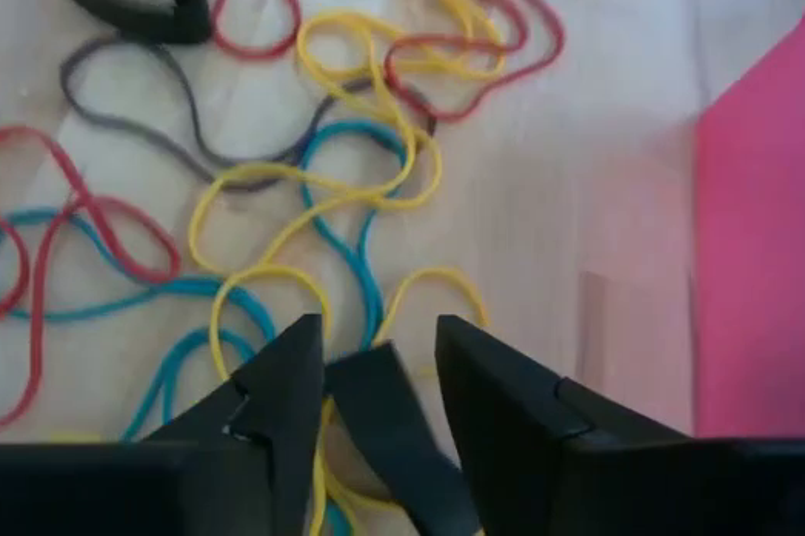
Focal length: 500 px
Q1. What would it take, sideways and vertically, for the arm to point at the bright pink translucent bin at (768,127)?
A. 132 mm right, 38 mm down B. 132 mm left, 38 mm down C. 132 mm left, 38 mm up D. 132 mm right, 38 mm up
A1. D

Q2. How much does the wrist need to advance for the fingertips to be even with the bright pink translucent bin at (768,127)?
A. 76 mm B. 141 mm
A2. A

